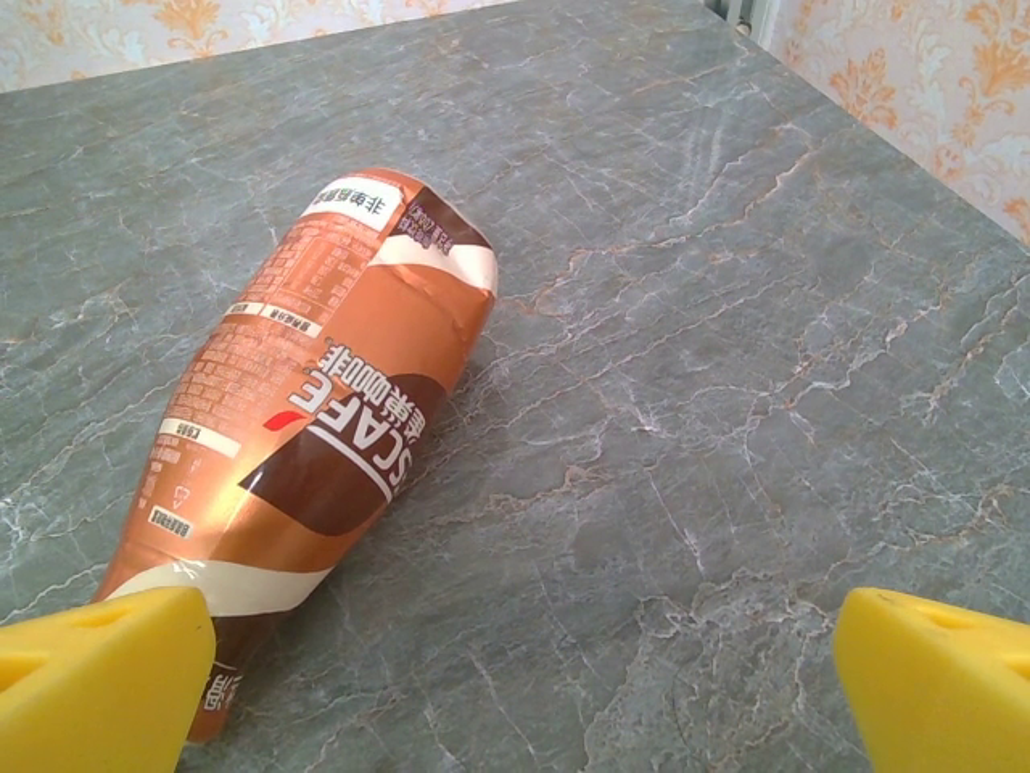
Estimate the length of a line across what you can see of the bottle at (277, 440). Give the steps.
Actual span ≈ 5.4 cm
Edges: (185, 371), (378, 515)
Span in the image = √((378 - 185)² + (515 - 371)²) = 241 px
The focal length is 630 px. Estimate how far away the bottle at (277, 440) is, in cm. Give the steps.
Distance from the camera = focal length · actual span / span in the image = 630 · 5.4 / 241 = 14.1 cm
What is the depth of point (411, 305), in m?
0.154
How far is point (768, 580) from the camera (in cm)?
15.9
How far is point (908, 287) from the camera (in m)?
0.223
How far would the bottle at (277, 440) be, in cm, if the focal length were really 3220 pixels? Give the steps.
Distance from the camera = focal length · actual span / span in the image = 3220 · 5.4 / 241 = 72.1 cm
